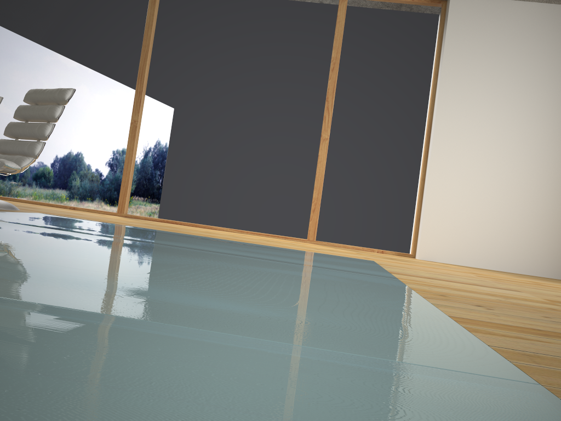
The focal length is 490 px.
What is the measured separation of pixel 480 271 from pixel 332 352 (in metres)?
3.35

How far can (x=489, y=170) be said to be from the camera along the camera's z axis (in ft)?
14.3

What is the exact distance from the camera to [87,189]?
190 inches

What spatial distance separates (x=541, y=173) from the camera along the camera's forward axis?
4314mm

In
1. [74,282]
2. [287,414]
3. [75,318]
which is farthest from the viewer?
[74,282]

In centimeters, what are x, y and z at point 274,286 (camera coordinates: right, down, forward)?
(-2, 27, 146)

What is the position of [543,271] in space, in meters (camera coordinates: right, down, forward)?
(2.31, 0.66, 4.27)

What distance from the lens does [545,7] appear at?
439cm

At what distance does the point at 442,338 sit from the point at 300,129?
376cm

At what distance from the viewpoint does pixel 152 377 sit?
1.88 feet

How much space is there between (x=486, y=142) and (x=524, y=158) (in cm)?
36

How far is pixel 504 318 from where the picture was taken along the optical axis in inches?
57.4

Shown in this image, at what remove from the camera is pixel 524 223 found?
14.1 feet

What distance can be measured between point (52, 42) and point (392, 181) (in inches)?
145

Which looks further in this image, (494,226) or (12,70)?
(12,70)

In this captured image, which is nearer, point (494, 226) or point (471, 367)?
point (471, 367)

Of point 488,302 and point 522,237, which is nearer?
point 488,302

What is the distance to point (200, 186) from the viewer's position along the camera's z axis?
4728mm

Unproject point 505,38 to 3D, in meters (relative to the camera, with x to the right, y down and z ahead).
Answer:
(2.05, -1.43, 4.41)

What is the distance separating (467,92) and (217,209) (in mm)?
2560

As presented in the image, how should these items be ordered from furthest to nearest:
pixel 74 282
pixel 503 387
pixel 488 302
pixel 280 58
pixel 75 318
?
1. pixel 280 58
2. pixel 488 302
3. pixel 74 282
4. pixel 75 318
5. pixel 503 387

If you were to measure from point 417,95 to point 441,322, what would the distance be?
12.1 ft

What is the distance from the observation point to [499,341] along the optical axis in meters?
1.09
